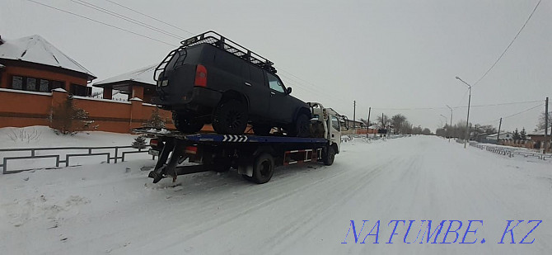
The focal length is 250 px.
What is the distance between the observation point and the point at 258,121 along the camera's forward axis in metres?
6.69

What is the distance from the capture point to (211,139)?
193 inches

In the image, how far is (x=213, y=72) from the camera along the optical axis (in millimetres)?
5031

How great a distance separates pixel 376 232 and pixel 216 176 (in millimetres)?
4457

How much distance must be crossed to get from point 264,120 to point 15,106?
11.2 m

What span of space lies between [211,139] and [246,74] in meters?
1.92

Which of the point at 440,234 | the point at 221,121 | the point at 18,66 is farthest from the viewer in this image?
the point at 18,66

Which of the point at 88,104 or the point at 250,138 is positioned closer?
the point at 250,138

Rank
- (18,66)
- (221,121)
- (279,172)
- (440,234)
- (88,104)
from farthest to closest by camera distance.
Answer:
(18,66)
(88,104)
(279,172)
(221,121)
(440,234)

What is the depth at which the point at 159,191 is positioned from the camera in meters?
5.30

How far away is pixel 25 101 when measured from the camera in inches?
420

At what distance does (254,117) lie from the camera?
6277mm

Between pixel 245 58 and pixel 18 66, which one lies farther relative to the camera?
pixel 18 66

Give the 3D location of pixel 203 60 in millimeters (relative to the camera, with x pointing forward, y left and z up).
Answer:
(4949, 1415, 1310)

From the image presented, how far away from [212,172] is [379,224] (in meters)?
4.68

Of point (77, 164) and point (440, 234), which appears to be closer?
point (440, 234)

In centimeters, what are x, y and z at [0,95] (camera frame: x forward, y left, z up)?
(1030, 1126, 131)

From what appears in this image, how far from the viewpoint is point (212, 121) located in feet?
17.3

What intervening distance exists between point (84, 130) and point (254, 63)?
10447 mm

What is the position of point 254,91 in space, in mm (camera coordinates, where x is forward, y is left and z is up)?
(6039, 523, 868)

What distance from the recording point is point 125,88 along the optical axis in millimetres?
20984

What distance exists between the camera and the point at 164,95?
17.3 ft

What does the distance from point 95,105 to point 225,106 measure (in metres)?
10.9
